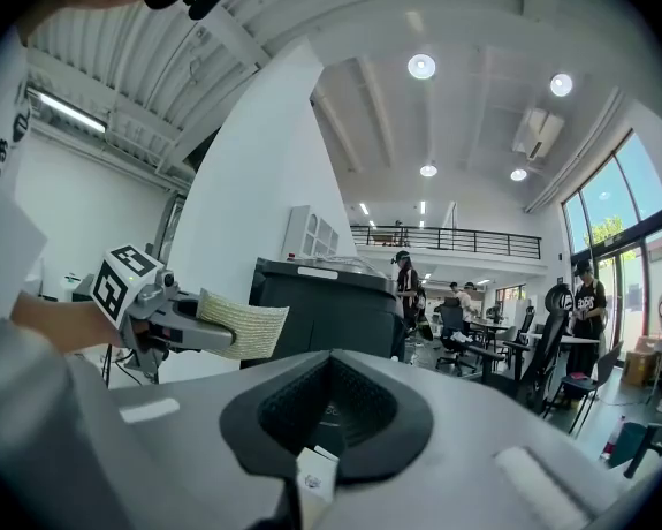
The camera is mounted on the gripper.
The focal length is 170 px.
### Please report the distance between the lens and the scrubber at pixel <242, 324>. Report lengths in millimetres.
193 mm

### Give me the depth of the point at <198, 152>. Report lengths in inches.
70.4 in

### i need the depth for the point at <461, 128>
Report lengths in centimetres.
310.3 cm

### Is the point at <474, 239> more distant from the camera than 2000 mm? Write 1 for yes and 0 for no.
1

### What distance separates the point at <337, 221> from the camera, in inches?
122.6 in

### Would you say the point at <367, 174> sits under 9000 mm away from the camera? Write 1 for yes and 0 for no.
1

